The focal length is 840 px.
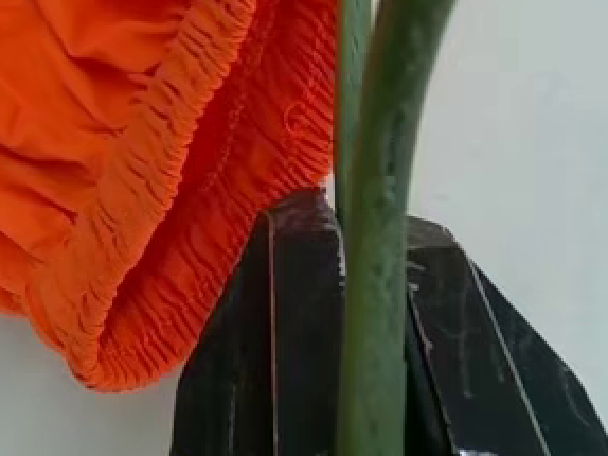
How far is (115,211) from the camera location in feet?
0.374

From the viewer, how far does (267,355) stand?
67 mm

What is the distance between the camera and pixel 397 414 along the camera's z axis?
0.198 ft

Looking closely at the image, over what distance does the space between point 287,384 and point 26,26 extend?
92mm

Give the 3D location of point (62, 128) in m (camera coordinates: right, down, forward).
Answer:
(-0.037, -0.015, 0.127)

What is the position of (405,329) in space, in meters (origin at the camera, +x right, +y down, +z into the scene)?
(0.008, 0.008, 0.067)

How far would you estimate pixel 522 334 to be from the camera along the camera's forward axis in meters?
0.068

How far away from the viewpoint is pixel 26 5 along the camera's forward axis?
0.432ft

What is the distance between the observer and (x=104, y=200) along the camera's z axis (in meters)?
0.115

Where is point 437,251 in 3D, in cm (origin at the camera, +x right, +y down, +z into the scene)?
(1.2, 0.2, 7.4)

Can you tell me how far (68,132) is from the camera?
127 millimetres

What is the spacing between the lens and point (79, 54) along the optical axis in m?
0.126

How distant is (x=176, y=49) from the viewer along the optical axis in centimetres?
11.0
